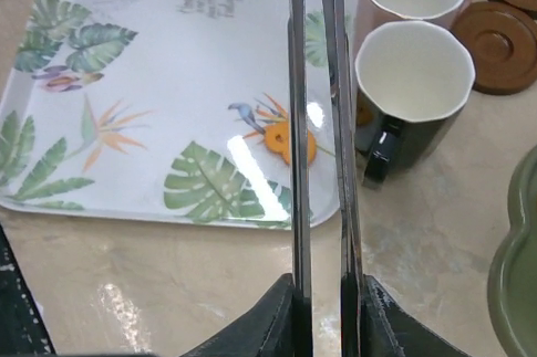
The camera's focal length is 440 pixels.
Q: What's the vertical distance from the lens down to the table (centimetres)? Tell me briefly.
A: The camera is at 35.7 cm.
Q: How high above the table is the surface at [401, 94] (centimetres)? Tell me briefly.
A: It's 8.7 cm up.
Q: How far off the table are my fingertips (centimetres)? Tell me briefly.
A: The tips are 20.9 cm up.
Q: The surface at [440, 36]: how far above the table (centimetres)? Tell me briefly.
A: Its height is 11.1 cm.
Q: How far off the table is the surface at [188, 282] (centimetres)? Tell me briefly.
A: Its height is 0.0 cm.
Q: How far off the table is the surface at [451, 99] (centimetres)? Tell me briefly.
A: Its height is 10.1 cm.
